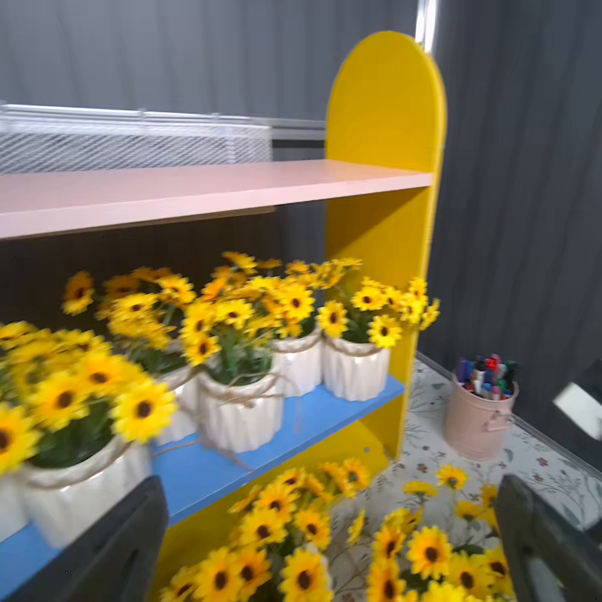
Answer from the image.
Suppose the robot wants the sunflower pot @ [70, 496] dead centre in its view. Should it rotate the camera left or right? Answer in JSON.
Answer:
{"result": "left"}
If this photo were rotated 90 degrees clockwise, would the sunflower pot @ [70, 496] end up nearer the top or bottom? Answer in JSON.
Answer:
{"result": "top"}
